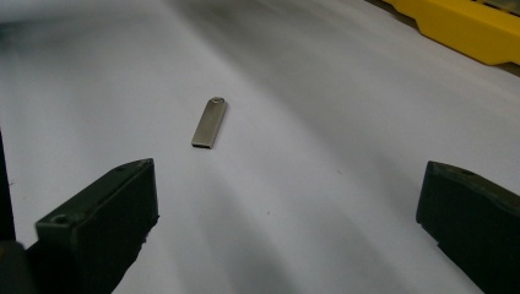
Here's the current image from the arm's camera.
Carrying the organizer near (465, 28) to the metal stick near (209, 123) means a horizontal move to the left in the frame.
Toward the metal stick near (209, 123), the organizer near (465, 28) must move in the image in this vertical direction: down.
